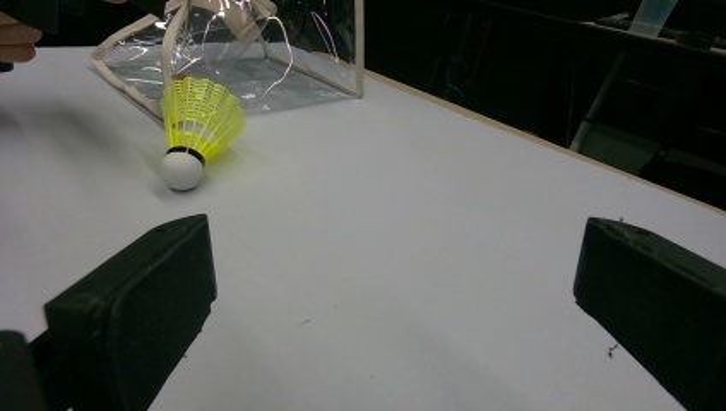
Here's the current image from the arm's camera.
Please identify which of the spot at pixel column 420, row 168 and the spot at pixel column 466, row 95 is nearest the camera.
The spot at pixel column 420, row 168

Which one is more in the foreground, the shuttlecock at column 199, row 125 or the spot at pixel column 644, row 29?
The shuttlecock at column 199, row 125

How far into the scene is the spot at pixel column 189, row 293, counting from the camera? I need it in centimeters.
7.2cm

